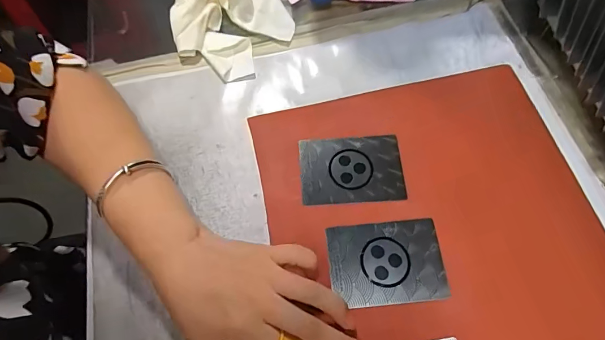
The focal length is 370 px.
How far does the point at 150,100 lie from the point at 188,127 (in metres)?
0.052

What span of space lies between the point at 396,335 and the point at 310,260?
83 mm

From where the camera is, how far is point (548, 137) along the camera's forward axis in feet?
1.090

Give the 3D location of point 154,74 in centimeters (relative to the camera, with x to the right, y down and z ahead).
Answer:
(-15.3, -9.9, 38.1)

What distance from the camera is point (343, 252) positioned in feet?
0.942

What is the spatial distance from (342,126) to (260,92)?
90mm

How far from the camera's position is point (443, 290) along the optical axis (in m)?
0.268

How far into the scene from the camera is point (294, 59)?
15.05 inches

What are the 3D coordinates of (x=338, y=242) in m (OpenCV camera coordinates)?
(0.029, 0.057, 0.291)

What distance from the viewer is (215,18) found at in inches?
15.73

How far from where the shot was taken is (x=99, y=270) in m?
0.297

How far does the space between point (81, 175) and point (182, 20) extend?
0.195 m

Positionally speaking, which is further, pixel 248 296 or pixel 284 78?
pixel 284 78

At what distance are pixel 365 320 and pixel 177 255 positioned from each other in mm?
142

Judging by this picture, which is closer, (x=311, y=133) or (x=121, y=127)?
(x=121, y=127)

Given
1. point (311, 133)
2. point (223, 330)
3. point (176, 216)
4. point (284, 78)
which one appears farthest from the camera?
point (284, 78)

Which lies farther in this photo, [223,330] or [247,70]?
[247,70]

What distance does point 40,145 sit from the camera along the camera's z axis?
271 mm

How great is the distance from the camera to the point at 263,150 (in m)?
0.330

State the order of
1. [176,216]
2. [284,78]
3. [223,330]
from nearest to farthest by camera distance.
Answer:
[223,330], [176,216], [284,78]

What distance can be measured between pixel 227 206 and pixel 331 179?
0.303 ft

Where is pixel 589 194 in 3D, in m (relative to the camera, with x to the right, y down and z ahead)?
(0.242, 0.020, 0.310)

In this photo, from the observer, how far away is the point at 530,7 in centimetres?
40.1
